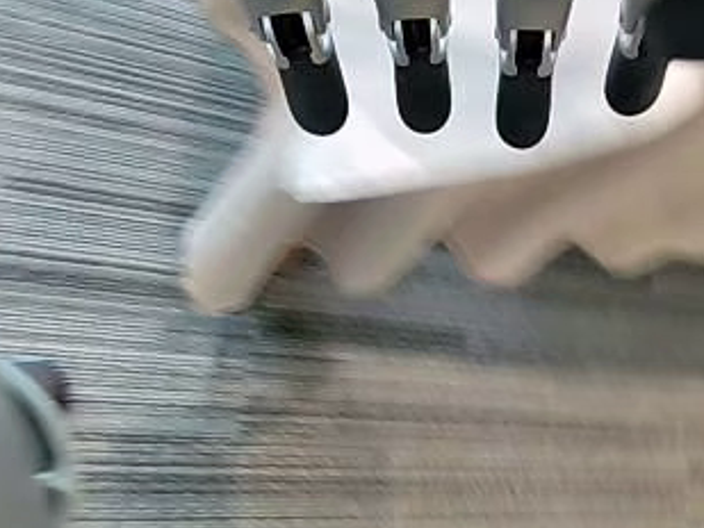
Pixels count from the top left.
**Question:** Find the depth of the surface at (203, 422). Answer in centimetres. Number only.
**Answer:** 69.1

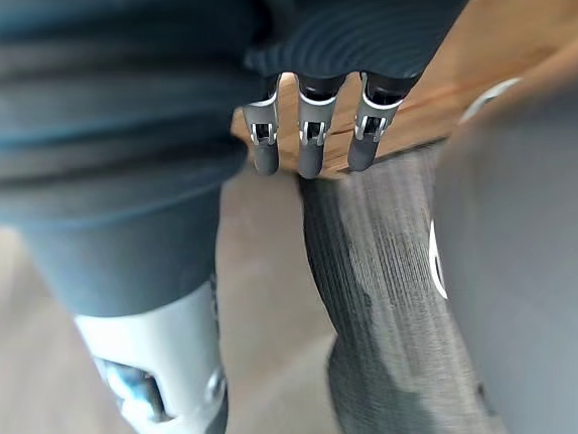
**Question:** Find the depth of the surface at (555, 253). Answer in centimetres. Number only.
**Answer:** 15.0

